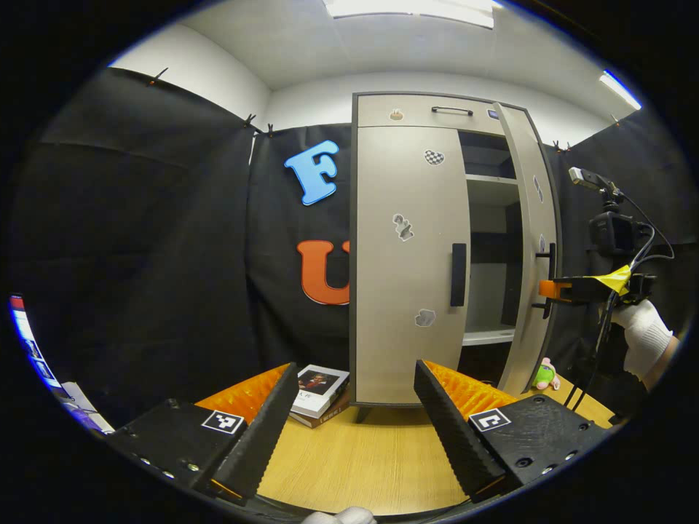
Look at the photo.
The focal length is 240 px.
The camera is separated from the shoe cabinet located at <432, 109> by 44.8 cm.
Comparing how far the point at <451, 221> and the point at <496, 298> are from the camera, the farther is the point at <496, 298>.
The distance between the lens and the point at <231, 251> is 87.6 cm.
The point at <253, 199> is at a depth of 96.7 cm.
